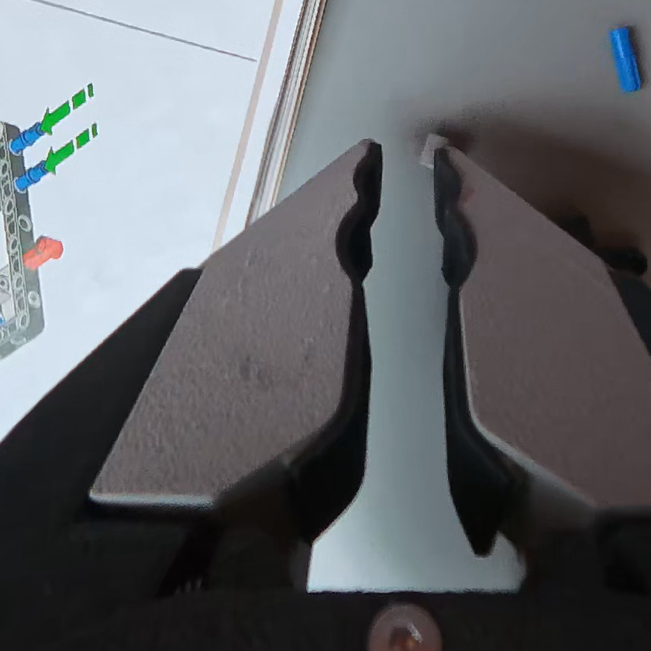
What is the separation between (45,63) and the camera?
16.7 cm

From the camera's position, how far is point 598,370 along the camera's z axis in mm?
77

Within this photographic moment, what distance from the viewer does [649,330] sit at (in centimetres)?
8.1

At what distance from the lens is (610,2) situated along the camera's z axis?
0.138 meters

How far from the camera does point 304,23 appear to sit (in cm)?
15.0
